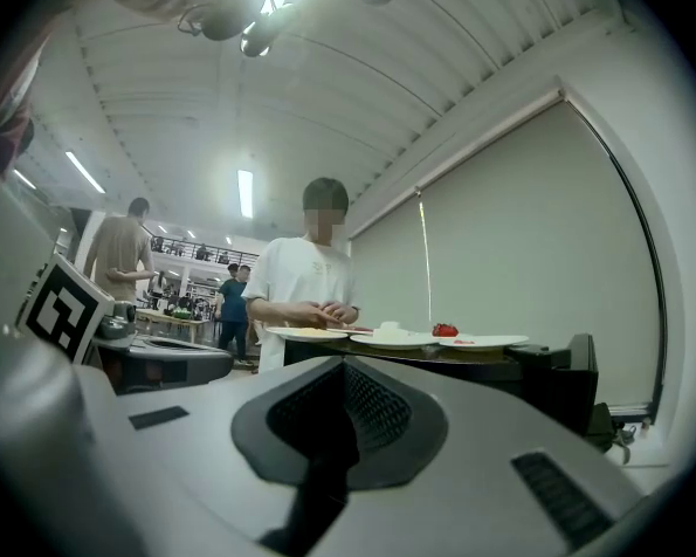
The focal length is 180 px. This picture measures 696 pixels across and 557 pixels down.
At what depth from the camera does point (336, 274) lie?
0.680 metres

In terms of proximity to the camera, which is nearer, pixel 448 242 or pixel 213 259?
pixel 448 242

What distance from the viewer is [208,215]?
2.811 metres

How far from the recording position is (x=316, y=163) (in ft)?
6.238

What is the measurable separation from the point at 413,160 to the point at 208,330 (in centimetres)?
466.9

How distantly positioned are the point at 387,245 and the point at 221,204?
285.6 cm

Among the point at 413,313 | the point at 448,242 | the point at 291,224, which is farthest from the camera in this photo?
the point at 291,224

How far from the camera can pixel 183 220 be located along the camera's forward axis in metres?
2.868

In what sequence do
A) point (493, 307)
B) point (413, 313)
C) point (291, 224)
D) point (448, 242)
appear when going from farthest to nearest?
point (291, 224) > point (413, 313) > point (448, 242) > point (493, 307)

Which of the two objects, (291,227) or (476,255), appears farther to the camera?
(291,227)

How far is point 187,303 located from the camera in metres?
2.364

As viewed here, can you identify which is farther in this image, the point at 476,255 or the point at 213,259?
the point at 213,259

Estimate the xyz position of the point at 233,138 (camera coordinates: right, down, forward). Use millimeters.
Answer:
(-1258, -1529, 1412)

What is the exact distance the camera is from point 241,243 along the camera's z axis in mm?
4004

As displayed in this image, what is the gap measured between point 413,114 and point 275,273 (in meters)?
1.864

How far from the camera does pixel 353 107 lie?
47.67 inches

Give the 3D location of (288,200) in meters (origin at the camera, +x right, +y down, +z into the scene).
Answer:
(-0.958, -1.249, 2.610)

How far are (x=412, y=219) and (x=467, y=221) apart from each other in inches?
27.00

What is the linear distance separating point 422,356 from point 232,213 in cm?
370.1

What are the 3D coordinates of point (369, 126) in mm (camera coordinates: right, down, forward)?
(218, -1501, 1419)

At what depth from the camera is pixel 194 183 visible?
6.390 ft

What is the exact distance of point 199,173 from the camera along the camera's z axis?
1799 mm

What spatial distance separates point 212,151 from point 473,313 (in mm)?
3167
